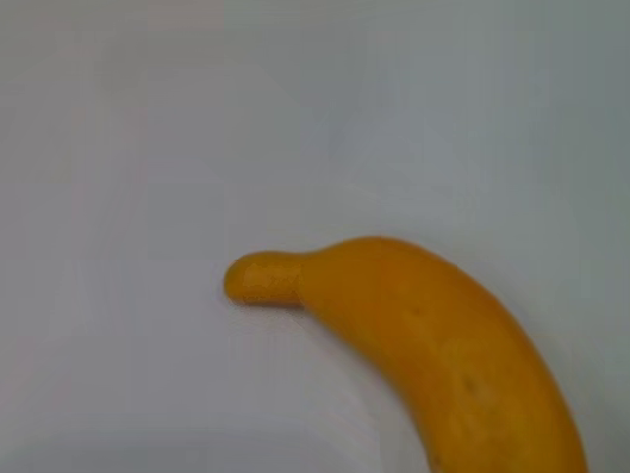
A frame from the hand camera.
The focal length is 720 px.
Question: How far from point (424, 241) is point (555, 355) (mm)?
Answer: 56 millimeters

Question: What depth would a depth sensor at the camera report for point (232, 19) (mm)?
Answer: 304 millimeters

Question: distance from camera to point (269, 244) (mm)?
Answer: 255 millimeters

